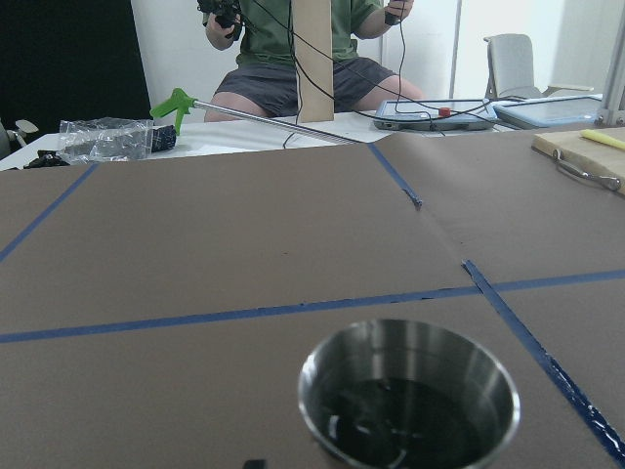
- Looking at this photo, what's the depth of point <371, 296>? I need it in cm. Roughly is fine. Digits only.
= 33
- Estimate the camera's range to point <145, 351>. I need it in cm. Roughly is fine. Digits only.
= 29
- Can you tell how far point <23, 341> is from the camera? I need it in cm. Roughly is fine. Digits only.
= 31
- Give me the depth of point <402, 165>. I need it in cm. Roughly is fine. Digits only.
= 58
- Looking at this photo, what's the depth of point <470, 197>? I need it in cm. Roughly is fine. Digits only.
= 48
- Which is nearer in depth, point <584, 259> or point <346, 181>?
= point <584, 259>
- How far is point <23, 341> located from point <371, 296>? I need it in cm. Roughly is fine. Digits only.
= 24
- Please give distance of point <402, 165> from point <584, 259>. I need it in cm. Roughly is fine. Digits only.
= 27
